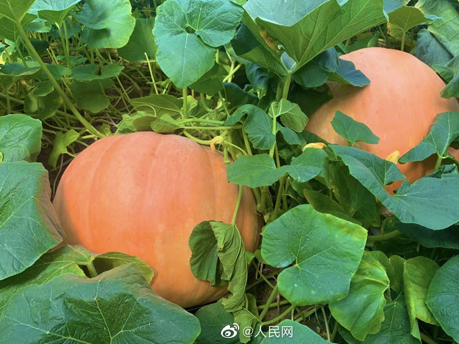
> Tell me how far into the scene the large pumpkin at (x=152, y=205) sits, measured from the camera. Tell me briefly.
The large pumpkin at (x=152, y=205) sits 6.0 ft from the camera.
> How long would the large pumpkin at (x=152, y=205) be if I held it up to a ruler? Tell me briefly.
Measured end to end, the large pumpkin at (x=152, y=205) is approximately 1.8 ft.
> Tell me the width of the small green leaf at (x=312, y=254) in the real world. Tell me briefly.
The width of the small green leaf at (x=312, y=254) is 0.7 ft.
